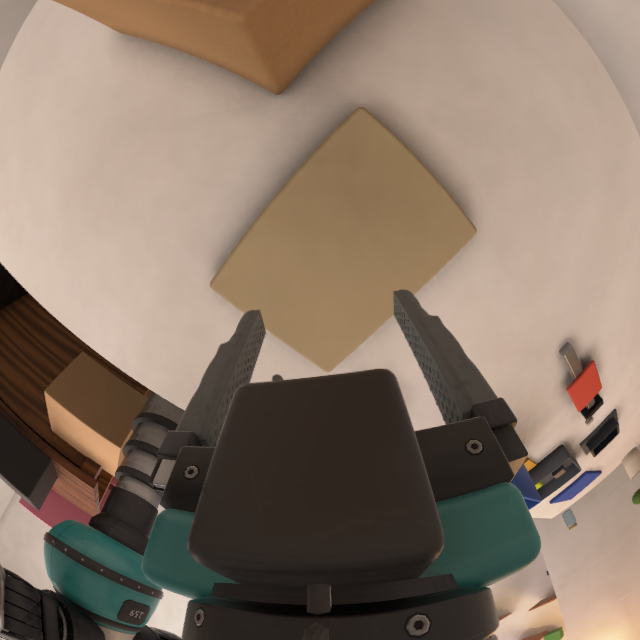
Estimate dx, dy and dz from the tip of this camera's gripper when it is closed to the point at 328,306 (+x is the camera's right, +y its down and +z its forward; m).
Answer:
(0.003, -0.008, 0.096)

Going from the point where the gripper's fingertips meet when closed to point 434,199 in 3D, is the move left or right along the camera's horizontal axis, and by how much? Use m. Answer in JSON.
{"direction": "right", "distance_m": 0.097}

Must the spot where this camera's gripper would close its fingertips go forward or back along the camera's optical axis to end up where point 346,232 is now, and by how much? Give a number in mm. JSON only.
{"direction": "forward", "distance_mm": 63}

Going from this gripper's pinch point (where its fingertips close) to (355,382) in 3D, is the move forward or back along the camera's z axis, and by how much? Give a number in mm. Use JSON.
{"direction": "back", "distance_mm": 121}

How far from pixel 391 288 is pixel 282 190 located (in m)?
0.133

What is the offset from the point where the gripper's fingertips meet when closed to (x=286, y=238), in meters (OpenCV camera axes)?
(-0.034, -0.066, 0.065)

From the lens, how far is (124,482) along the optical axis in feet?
1.185

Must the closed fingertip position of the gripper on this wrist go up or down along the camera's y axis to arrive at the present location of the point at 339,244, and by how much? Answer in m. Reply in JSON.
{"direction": "up", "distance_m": 0.061}

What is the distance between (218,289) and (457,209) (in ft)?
0.781

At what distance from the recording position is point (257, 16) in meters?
0.074

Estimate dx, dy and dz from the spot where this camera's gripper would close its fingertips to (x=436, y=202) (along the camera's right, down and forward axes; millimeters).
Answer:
(99, -99, 47)

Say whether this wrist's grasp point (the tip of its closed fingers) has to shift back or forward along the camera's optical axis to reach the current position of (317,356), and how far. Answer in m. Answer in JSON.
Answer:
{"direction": "forward", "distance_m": 0.122}

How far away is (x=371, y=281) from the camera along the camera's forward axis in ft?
0.827

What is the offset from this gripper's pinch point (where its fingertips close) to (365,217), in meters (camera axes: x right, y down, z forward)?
(0.034, -0.083, 0.056)

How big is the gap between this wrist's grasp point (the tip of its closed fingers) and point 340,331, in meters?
0.111

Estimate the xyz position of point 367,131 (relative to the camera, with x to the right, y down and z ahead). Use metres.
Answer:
(0.039, -0.155, 0.189)

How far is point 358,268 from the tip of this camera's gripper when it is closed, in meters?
0.093

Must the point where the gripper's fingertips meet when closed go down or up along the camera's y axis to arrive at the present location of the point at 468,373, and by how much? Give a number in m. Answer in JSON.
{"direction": "down", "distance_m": 0.024}

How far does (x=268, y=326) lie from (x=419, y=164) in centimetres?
20.9

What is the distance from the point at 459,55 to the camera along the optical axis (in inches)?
6.31
